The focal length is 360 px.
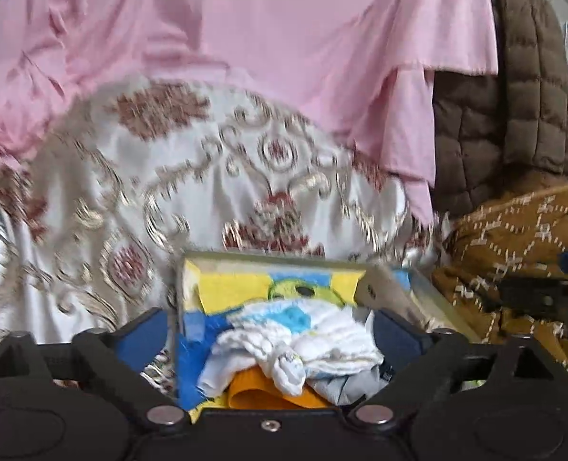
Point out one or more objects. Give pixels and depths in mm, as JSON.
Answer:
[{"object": "patterned satin cover", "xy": [218, 194], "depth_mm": 451}]

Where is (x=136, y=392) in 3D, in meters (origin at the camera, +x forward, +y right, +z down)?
(0.066, -0.031, 0.035)

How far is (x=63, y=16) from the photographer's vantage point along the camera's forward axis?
62.3 centimetres

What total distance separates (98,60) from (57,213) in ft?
1.683

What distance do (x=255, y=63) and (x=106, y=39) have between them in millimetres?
366

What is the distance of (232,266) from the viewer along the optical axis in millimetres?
425

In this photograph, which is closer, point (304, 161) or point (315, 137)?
point (304, 161)

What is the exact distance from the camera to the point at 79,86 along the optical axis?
2.063 ft

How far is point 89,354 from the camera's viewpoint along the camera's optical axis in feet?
0.257

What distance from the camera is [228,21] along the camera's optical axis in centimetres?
73.3

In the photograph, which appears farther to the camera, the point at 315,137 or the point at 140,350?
the point at 315,137

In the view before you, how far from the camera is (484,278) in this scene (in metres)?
0.453

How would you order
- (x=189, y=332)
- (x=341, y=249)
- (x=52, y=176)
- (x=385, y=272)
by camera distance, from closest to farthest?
(x=189, y=332)
(x=385, y=272)
(x=52, y=176)
(x=341, y=249)

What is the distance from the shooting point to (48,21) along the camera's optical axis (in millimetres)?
614

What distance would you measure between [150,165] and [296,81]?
1.816ft

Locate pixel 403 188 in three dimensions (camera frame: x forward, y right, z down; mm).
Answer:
(662, 231, -81)

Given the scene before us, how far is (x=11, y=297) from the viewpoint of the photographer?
8.66 inches

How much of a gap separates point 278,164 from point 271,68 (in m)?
0.424
